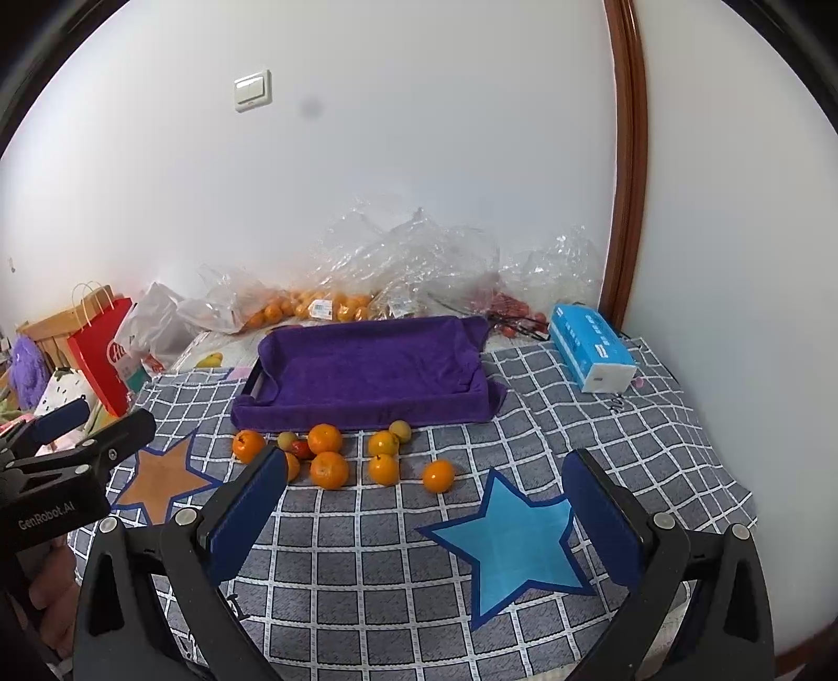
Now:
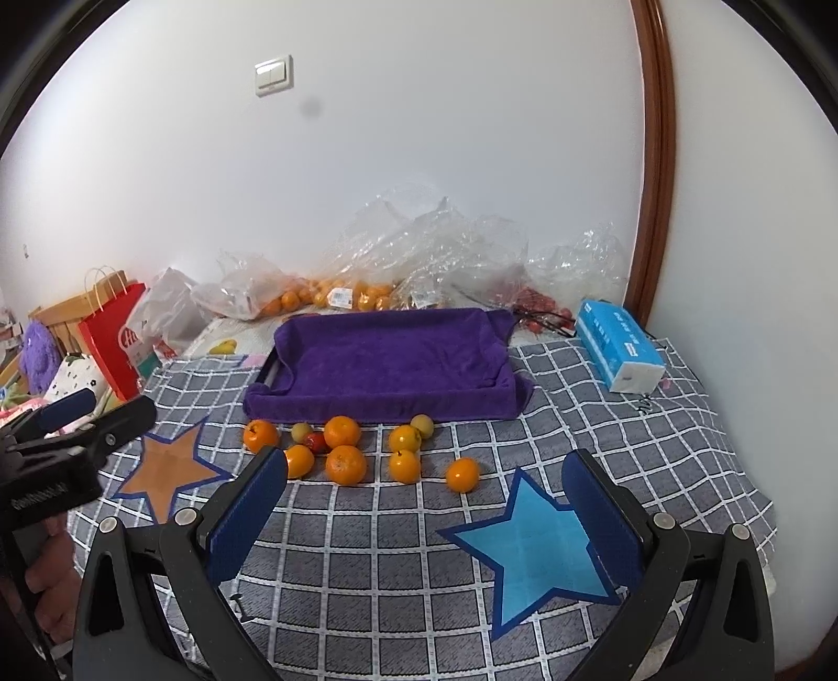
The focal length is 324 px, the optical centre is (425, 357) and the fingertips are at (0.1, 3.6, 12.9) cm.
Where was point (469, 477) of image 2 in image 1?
[445, 478]
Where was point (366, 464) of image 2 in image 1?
[348, 469]
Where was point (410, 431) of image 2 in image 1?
[388, 437]
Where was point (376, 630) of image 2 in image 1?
[363, 623]
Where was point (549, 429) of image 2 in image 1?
[521, 430]
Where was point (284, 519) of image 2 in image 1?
[273, 523]
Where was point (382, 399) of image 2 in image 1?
[362, 407]
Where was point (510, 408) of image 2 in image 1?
[484, 411]
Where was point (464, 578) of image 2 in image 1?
[443, 572]
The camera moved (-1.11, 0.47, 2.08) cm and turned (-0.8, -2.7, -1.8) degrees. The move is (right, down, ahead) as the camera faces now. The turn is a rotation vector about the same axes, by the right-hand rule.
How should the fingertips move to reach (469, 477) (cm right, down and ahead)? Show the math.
In image 1: (445, 478)
Lens distortion: too large to triangulate
Estimated depth ≈ 28.7 cm
Right of the camera ≈ 4.2 cm
Down from the camera ≈ 11.2 cm
Offset = (right, down, depth) − fingertips = (4.2, 11.2, 28.7) − (0.1, 3.6, 12.9) = (4.1, 7.6, 15.8) cm
If I closed now, would that point be between the fingertips? no
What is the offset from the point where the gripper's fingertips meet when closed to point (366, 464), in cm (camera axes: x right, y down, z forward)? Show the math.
In image 1: (348, 469)
Lens distortion: small
Without the rotation = (348, 469) rotated by (0.8, 2.7, 1.8) degrees = (361, 461)
Disparity in x = 361 − 366 = -5 px, too small to triangulate
Estimated depth ≈ 31.1 cm
Right of the camera ≈ -6.0 cm
Down from the camera ≈ 10.9 cm
Offset = (right, down, depth) − fingertips = (-6.0, 10.9, 31.1) − (0.1, 3.6, 12.9) = (-6.1, 7.3, 18.2) cm
If I closed now, would that point be between the fingertips? no
